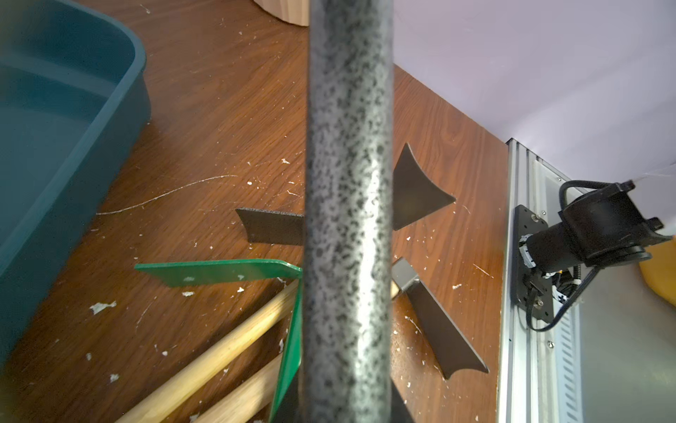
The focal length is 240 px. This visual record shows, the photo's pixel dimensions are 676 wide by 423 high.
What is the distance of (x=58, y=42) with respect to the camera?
0.235 meters

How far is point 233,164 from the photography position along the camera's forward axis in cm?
28.2

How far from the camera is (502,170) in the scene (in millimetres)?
494

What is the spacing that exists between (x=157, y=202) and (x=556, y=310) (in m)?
0.543

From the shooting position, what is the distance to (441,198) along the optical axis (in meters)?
0.208

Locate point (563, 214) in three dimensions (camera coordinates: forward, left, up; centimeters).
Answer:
(32.6, -30.9, 2.1)

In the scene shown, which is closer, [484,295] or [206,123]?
[206,123]

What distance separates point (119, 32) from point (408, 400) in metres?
0.431

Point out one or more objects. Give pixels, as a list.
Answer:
- shaft (347, 183)

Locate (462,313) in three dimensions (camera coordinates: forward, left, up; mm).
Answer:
(304, -159, -99)

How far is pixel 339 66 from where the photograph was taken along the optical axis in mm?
48

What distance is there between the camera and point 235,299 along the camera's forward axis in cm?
22.3

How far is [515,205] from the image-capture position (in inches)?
17.38

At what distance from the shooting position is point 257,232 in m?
0.232

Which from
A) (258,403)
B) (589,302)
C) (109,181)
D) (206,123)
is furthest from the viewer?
(589,302)

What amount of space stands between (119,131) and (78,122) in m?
0.084

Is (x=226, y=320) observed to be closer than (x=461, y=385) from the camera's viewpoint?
Yes

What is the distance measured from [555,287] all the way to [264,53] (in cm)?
58.0
